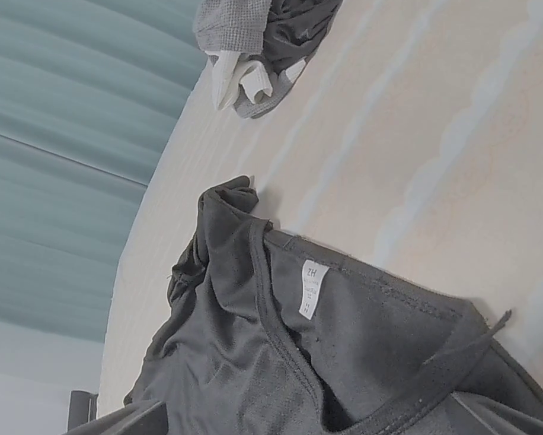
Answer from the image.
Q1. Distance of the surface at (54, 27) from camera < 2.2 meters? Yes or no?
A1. yes

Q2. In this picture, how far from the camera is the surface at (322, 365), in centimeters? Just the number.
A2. 14.8

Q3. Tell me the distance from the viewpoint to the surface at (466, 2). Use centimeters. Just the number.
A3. 14.1

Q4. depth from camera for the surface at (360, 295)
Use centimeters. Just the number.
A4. 14.1

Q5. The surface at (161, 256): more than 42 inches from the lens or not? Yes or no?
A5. no

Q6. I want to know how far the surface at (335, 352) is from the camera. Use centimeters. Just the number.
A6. 14.2

